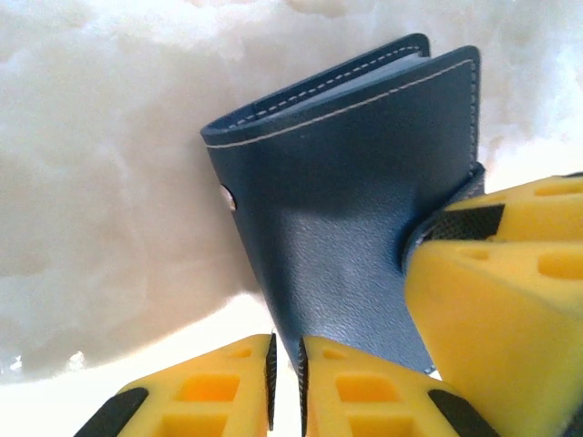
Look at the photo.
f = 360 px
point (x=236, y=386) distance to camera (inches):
3
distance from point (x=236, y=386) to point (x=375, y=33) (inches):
4
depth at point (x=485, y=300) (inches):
2
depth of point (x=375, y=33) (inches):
4
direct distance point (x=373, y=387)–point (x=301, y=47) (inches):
3
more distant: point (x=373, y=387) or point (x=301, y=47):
point (x=301, y=47)
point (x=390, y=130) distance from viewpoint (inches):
3
